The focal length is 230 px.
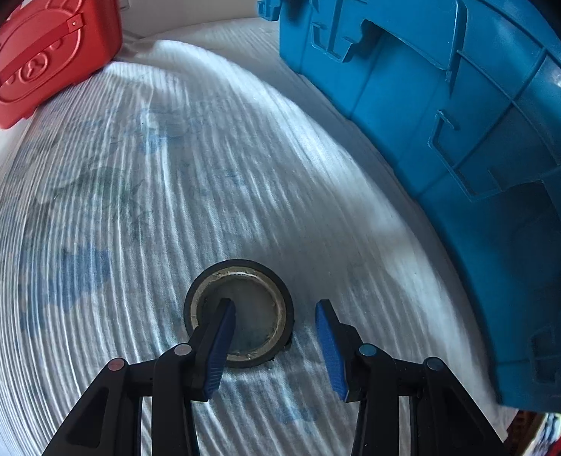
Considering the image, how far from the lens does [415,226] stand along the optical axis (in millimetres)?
164

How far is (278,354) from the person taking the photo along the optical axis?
0.115 meters

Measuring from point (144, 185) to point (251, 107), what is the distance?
12.3cm

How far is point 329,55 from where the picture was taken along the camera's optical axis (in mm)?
131

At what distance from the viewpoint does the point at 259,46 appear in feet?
0.948

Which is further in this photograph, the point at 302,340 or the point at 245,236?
the point at 245,236

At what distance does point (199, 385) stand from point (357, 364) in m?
0.052

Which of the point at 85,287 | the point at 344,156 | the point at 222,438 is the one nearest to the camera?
the point at 222,438

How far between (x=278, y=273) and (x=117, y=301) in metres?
0.105

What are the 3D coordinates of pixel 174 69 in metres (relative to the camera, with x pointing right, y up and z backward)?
(-0.135, 0.209, -0.229)

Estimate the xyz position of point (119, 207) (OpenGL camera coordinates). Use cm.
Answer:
(-11.8, 1.7, -14.2)

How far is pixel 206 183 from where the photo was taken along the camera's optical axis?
15.8cm

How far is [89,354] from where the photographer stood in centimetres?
9.4

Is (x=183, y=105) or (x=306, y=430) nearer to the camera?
(x=306, y=430)

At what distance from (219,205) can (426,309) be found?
0.528 feet

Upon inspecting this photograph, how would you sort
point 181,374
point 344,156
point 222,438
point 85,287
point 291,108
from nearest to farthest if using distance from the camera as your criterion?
1. point 181,374
2. point 222,438
3. point 85,287
4. point 344,156
5. point 291,108

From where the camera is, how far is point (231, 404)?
99 mm

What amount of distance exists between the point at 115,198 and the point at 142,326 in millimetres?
99

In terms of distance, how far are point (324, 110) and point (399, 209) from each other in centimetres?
12.4

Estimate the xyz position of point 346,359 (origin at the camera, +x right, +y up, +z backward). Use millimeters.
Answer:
(22, -43, -67)

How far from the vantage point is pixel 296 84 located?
9.21 inches

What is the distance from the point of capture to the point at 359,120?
19.4 centimetres

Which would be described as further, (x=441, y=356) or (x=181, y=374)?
(x=441, y=356)
